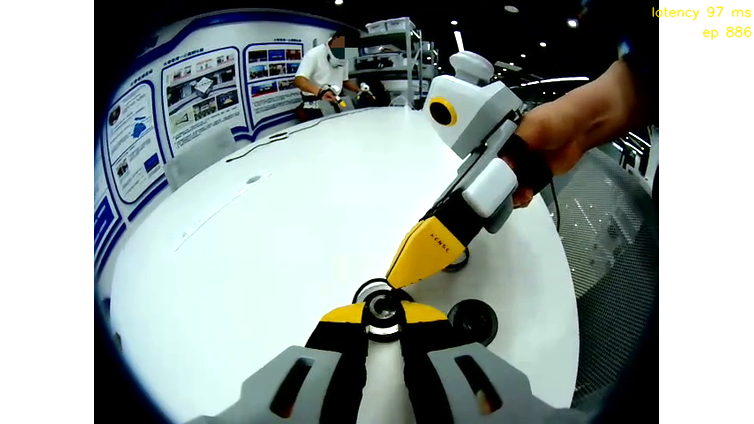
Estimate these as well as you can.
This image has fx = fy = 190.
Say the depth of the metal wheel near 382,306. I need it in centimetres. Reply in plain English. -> The depth is 12.4 centimeters.
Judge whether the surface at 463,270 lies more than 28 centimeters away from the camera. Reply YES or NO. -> NO
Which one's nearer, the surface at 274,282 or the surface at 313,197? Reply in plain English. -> The surface at 274,282 is nearer.
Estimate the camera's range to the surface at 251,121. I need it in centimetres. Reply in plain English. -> It's roughly 159.7 centimeters from the lens.
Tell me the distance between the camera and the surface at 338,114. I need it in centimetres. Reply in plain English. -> I'd say 120.8 centimeters.
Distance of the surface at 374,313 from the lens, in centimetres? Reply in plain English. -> Maybe 11.7 centimeters.
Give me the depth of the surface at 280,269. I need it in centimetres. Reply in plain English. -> It's about 17.1 centimeters away.
